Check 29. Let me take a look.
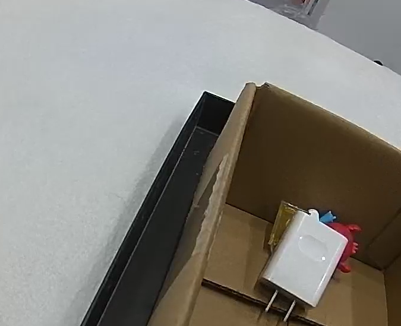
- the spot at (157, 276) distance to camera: 0.244 m
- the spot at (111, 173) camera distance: 0.292 m
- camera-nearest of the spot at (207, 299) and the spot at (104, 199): the spot at (207, 299)
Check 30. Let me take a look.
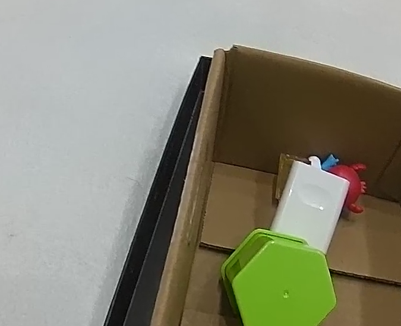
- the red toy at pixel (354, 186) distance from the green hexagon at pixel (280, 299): 0.105 m
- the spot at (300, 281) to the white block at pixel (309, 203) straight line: 0.062 m
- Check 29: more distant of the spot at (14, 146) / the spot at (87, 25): the spot at (87, 25)
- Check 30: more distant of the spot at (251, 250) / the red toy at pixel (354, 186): the red toy at pixel (354, 186)
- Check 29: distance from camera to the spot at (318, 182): 0.268 m
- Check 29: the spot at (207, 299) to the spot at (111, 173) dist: 0.109 m
